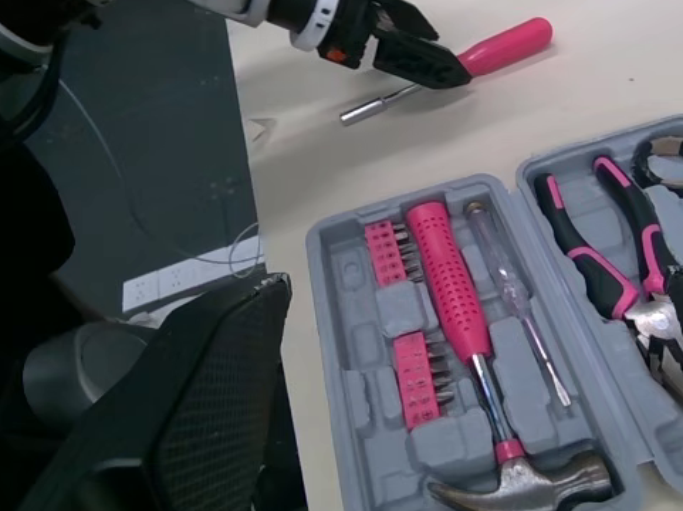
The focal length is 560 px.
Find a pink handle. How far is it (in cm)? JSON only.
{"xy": [527, 39], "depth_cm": 42.2}
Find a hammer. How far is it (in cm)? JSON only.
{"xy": [530, 497], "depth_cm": 23.4}
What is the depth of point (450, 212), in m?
0.34
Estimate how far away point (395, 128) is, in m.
0.41
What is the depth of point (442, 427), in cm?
25.5
